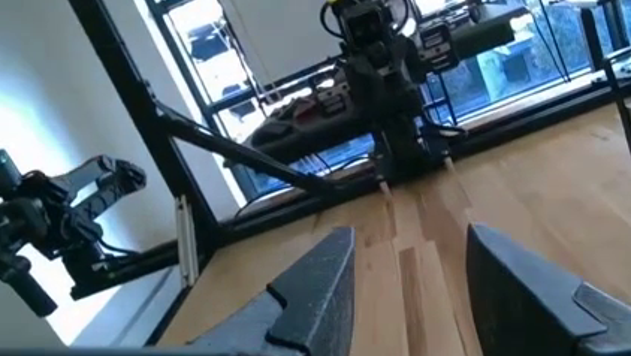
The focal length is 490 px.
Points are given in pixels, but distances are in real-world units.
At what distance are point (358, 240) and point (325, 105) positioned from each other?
0.623 metres

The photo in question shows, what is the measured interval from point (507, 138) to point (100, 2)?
2.116 ft

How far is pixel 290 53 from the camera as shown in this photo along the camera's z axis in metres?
3.172

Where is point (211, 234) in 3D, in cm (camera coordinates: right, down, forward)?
(-17.2, 9.4, 84.3)

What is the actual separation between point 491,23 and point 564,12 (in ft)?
7.743

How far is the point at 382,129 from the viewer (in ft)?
2.486

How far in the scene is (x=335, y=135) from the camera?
1140 mm

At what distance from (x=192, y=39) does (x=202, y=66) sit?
0.621 ft

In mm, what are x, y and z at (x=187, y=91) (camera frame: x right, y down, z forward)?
(-877, -601, 3457)

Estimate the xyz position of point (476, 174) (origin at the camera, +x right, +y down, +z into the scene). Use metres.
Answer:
(0.230, -0.005, 0.674)

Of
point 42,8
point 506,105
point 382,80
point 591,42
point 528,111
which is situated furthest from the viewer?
point 591,42

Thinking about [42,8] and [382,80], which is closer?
[382,80]

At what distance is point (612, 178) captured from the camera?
1.650 ft

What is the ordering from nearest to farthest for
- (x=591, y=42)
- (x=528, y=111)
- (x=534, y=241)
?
(x=534, y=241)
(x=528, y=111)
(x=591, y=42)

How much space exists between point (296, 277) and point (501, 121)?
773mm

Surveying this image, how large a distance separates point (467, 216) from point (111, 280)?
2.144ft

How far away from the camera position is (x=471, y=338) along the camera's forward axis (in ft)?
1.260

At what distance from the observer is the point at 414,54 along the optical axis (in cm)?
59.2

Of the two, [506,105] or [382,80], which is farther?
[506,105]

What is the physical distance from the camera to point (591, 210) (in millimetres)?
468

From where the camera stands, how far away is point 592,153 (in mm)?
577

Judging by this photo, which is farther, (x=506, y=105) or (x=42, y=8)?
(x=42, y=8)

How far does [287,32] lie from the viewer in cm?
313.3
